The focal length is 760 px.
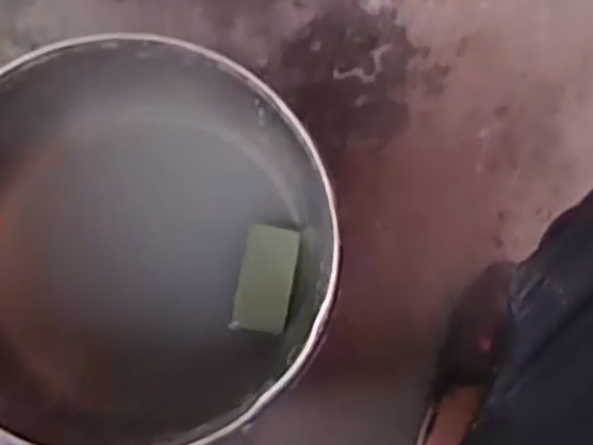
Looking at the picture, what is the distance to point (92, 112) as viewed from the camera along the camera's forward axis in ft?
2.260

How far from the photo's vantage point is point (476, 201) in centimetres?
93.3

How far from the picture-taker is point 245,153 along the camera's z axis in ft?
2.313

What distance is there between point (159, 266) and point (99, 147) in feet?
0.403

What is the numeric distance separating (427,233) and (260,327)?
0.307m

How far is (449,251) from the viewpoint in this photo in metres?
0.927

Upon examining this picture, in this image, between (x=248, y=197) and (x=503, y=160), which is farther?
(x=503, y=160)

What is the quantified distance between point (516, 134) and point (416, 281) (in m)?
0.222

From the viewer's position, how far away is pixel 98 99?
0.687 m

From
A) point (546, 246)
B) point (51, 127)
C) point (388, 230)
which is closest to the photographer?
point (546, 246)

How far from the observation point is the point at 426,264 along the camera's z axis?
925mm

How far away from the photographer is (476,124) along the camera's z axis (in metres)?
0.937

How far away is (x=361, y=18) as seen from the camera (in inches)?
37.12

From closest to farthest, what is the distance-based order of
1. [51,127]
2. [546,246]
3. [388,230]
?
[546,246], [51,127], [388,230]

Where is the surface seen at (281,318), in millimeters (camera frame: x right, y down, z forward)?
(-14, 90, 711)

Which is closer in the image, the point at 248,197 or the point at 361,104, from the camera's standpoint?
the point at 248,197

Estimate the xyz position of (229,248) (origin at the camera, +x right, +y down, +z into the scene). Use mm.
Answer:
(-63, 25, 722)

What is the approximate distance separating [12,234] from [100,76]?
0.531 ft

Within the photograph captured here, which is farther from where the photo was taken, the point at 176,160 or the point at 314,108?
the point at 314,108

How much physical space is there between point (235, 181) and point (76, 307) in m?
0.187

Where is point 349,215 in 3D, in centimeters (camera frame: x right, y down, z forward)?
(6.6, -0.9, 93.7)

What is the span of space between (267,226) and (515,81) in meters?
0.416

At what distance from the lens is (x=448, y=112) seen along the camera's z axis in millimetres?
941
